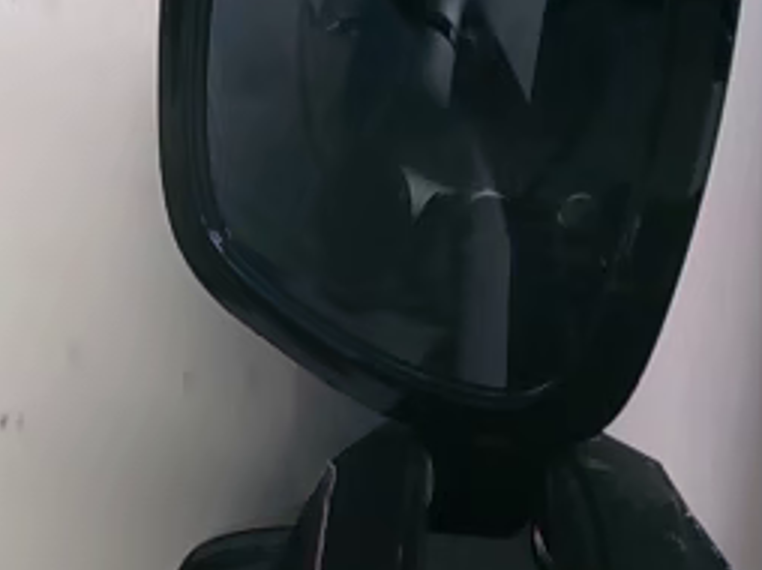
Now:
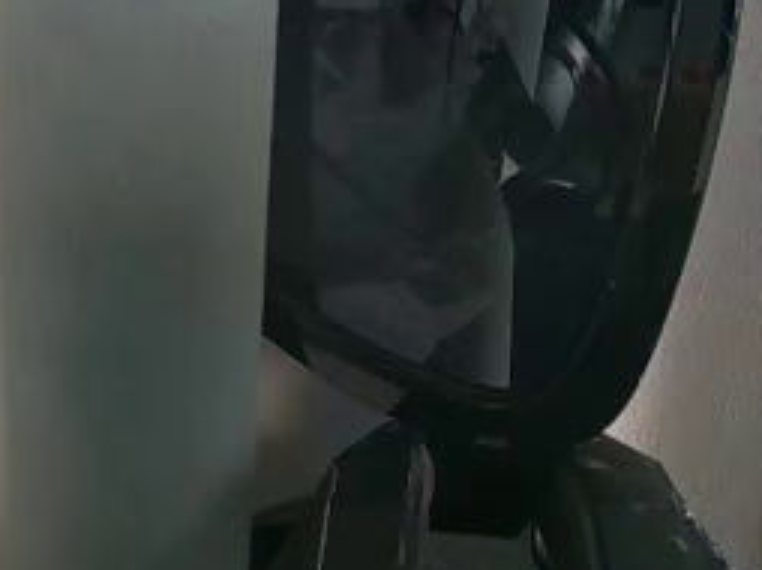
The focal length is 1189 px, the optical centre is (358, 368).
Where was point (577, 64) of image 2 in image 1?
moved
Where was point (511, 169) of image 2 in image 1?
moved
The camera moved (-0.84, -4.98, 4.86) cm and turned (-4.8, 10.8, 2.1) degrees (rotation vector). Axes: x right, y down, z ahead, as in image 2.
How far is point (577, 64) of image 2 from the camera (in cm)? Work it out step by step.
Same point in image 1: it moved, so can't triangulate
Depth ≈ 10.4 cm
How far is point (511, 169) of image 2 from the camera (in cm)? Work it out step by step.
Same point in image 1: it moved, so can't triangulate
Depth ≈ 10.9 cm
